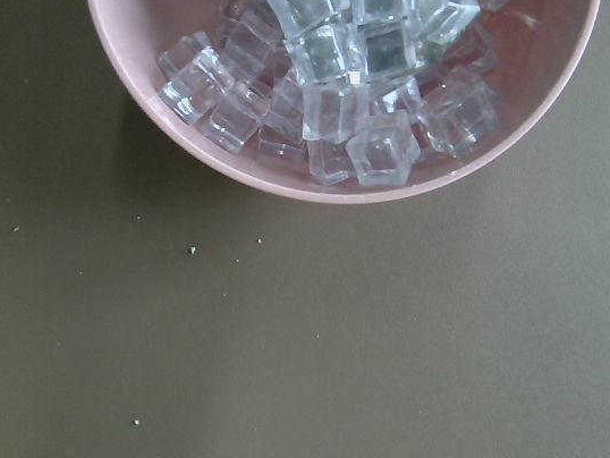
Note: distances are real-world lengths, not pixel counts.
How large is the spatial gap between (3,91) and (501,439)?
344 mm

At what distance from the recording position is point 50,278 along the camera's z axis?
0.290 metres

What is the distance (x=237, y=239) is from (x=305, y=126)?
95 mm

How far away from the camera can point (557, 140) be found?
305 mm

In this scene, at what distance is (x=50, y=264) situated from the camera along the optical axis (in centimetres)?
29.0

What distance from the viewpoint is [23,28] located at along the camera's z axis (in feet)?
0.952

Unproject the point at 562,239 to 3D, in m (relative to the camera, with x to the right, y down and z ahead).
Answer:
(0.147, 0.006, 0.305)

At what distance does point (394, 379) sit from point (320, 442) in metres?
0.055

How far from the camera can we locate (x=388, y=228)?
30.0cm

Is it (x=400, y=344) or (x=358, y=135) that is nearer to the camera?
(x=358, y=135)

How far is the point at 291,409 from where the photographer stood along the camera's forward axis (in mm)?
297

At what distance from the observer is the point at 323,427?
0.297 metres

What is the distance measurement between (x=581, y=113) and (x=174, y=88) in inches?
9.08

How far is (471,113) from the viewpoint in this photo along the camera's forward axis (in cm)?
21.9

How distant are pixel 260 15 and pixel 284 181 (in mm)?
83

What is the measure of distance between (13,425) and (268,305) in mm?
158

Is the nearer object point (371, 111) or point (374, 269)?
point (371, 111)

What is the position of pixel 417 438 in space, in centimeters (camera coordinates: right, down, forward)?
(6.3, 11.8, 30.0)

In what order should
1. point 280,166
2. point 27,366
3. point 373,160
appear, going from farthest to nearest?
point 27,366 → point 280,166 → point 373,160

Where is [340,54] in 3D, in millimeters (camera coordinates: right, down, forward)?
(15, -71, 214)

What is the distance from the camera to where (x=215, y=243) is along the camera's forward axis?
11.61 inches

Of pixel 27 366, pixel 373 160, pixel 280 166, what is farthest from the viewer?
pixel 27 366
